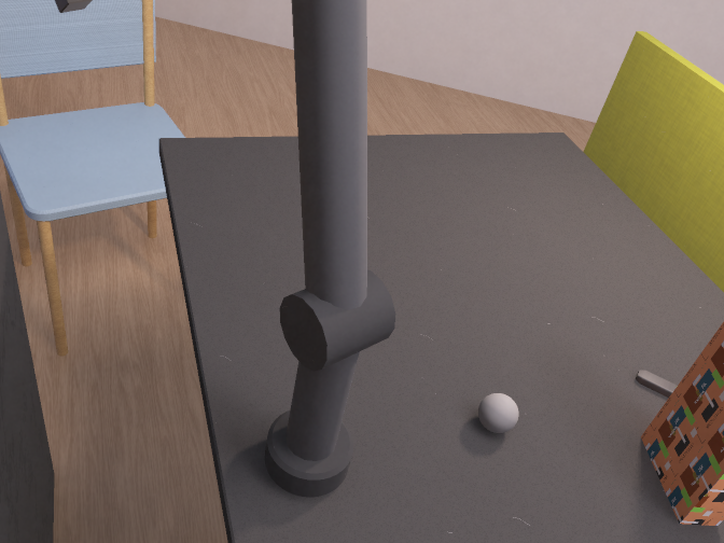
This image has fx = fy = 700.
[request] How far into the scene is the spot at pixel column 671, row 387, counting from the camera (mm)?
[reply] 803 mm
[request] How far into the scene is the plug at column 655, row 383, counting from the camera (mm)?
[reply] 803 mm
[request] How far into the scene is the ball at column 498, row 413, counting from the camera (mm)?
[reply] 694 mm
